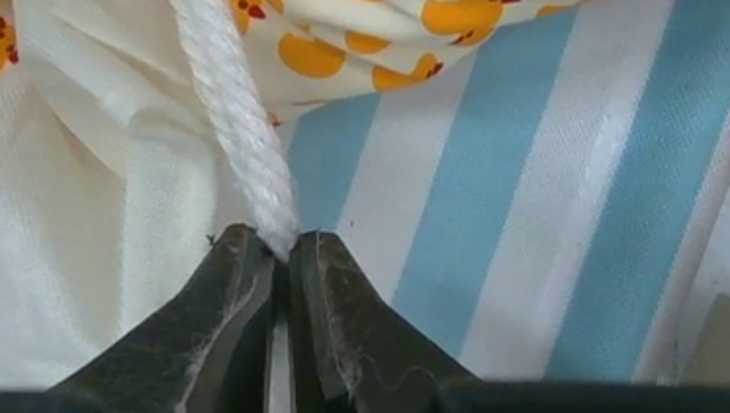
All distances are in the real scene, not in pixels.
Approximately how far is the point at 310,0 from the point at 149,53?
0.03 meters

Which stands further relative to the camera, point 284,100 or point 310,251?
point 284,100

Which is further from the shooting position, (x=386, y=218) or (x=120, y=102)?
(x=386, y=218)

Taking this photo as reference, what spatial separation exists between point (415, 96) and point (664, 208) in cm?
6.3

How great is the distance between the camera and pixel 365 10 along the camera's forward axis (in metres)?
0.14

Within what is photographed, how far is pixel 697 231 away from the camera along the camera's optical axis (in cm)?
18.3

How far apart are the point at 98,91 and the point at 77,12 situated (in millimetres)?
15

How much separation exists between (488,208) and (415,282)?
2.5 centimetres

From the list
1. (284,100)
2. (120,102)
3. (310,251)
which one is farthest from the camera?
(284,100)

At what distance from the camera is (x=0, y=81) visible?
17.5 centimetres

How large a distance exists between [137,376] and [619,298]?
0.13m

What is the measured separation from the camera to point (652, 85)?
18.9 centimetres

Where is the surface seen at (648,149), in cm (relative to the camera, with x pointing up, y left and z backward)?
(1.3, -6.1, -18.8)

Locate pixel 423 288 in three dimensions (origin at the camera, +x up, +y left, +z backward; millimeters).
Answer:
(-19, -13, -205)

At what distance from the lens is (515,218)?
0.20 meters

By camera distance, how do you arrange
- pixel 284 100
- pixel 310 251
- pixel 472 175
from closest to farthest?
pixel 310 251 < pixel 284 100 < pixel 472 175

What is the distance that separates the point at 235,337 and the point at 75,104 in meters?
0.09

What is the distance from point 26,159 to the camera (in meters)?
0.17

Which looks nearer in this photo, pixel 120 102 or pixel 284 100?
pixel 120 102

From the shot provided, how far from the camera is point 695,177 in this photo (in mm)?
182

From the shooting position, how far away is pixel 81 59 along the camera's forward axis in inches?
6.07

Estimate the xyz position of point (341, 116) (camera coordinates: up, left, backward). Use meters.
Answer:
(0.023, 0.006, -0.216)

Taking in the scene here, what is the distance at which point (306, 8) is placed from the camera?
145mm
